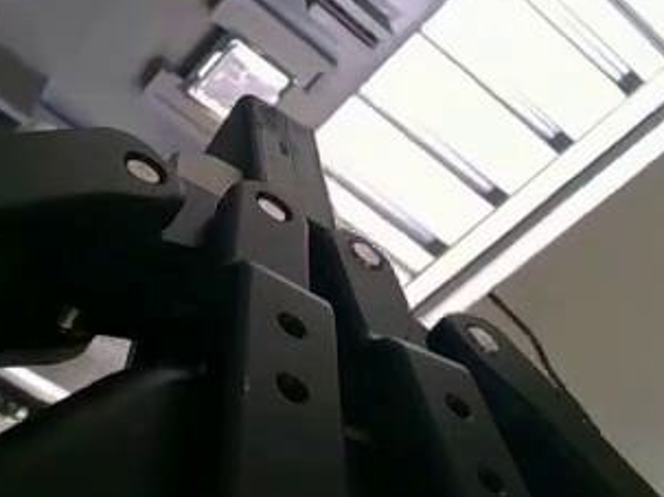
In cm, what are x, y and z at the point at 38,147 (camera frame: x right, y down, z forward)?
(-3.5, -1.2, 10.1)

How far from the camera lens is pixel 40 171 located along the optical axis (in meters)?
0.097

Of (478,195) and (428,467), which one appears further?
(478,195)

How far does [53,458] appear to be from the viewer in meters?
0.071

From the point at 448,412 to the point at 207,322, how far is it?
0.090 feet

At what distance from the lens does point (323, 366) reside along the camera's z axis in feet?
0.293

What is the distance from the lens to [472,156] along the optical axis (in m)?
0.412

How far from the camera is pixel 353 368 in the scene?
0.347ft

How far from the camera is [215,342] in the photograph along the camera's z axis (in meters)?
0.090

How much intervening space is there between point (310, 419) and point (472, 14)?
31.7 cm

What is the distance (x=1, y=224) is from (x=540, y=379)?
0.071 metres

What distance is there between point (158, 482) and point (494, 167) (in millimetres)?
358

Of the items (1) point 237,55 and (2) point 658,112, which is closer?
(1) point 237,55

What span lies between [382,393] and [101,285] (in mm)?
37

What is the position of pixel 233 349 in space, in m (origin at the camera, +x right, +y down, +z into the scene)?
(-0.010, 0.010, 0.085)

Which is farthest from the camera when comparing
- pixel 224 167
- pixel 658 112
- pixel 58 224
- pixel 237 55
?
pixel 658 112

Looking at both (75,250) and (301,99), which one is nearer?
(75,250)

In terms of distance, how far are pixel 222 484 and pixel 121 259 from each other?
0.145 feet

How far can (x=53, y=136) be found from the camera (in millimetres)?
105

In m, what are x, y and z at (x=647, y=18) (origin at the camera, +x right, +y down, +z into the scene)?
(0.134, -0.099, 0.379)

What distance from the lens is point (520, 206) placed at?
0.431 meters

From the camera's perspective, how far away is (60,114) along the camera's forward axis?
37.0 cm

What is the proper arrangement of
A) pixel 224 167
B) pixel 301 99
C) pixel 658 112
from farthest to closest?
1. pixel 658 112
2. pixel 301 99
3. pixel 224 167
